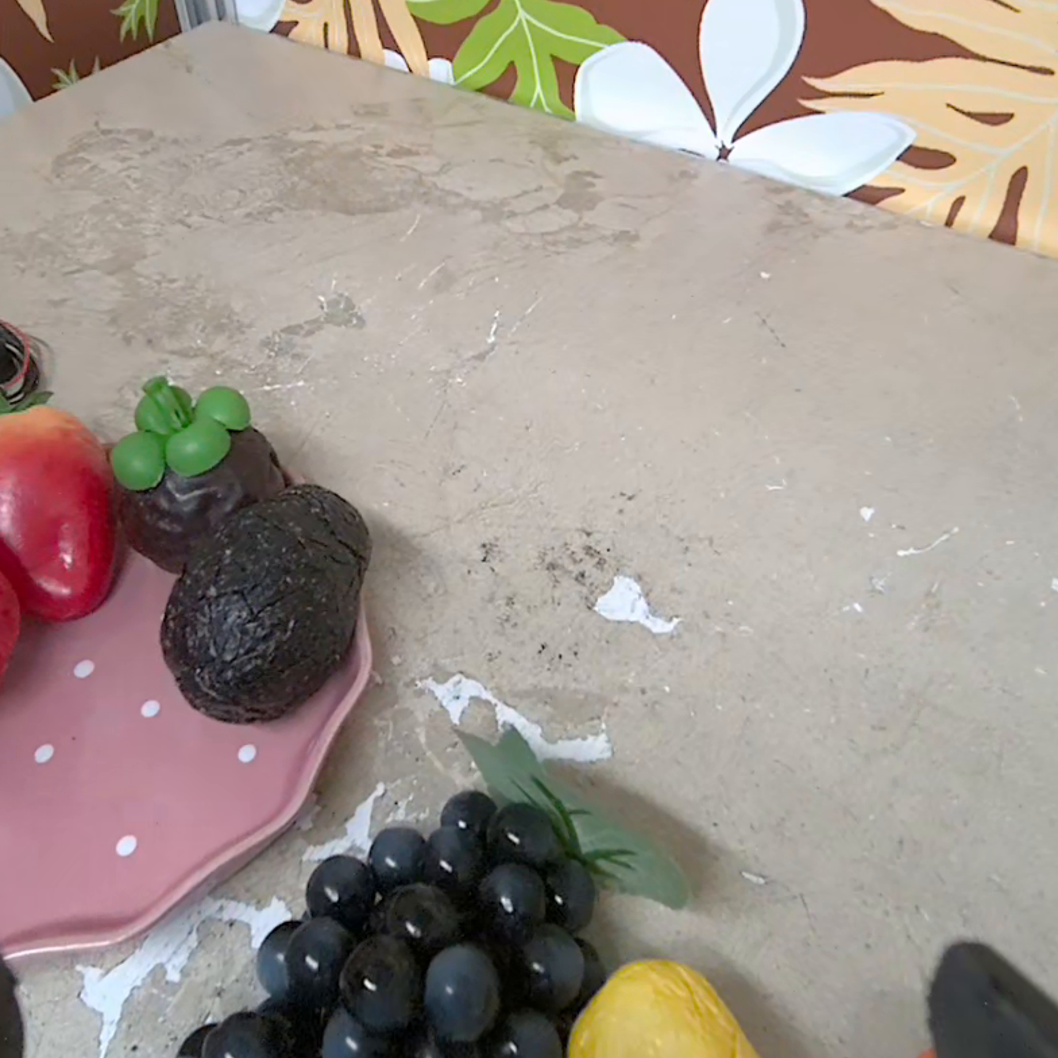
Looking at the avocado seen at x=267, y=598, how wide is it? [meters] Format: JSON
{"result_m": 0.056}
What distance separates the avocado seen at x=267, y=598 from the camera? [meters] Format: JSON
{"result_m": 0.271}
